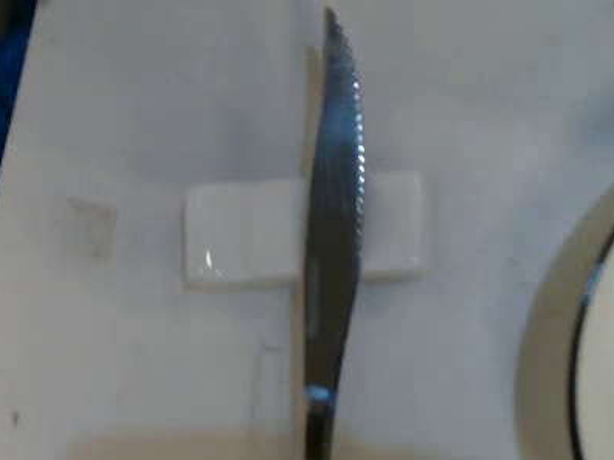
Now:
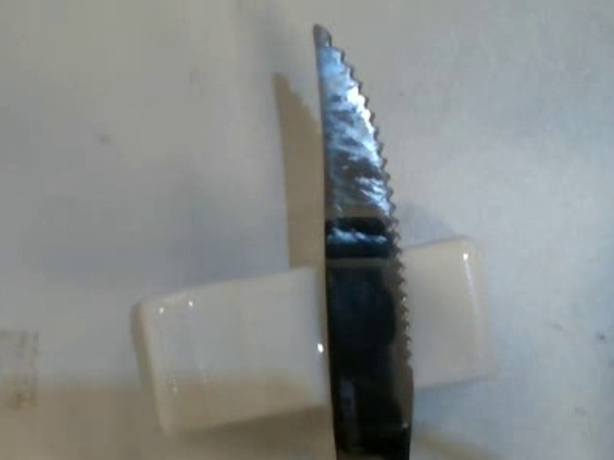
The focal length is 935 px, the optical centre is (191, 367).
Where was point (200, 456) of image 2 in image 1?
[214, 308]
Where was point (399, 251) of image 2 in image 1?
[364, 170]
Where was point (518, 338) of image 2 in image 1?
[453, 252]
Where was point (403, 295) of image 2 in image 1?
[362, 200]
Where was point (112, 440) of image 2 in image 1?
[155, 289]
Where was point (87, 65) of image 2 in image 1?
[181, 28]
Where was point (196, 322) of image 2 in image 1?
[219, 205]
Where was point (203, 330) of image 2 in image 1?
[223, 211]
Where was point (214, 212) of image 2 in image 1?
[251, 138]
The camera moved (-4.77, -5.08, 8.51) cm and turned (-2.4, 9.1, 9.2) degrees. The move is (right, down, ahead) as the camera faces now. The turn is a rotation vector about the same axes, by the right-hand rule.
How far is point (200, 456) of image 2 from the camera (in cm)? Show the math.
Same point in image 1: (214, 308)
Lens distortion: small
With the camera's turn undone = (214, 308) rotated by (2.4, -9.1, -9.2) degrees = (52, 277)
Parallax in y = 277 - 456 = -179 px
Pixels from centre = 277 - 367 = -90 px
Depth = (focal length * move down - pixels from centre * move ahead) / parallax = (935 * (-5.08) - (-90) * 8.51) / (-179) = (-4749.8 - (-765.9)) / (-179) = -3983.9 / (-179) = 22.3 cm
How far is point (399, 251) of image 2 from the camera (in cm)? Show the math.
Same point in image 1: (364, 170)
Lens distortion: small
With the camera's turn undone = (364, 170) rotated by (2.4, -9.1, -9.2) degrees = (179, 119)
Parallax in x = 179 - 399 = -220 px
Pixels from centre = 179 - 191 = -12 px
Depth = (focal length * move right - pixels from centre * move ahead) / parallax = (935 * (-4.77) - (-12) * 8.51) / (-220) = (-4459.95 - (-102.12)) / (-220) = -4357.83 / (-220) = 19.8 cm
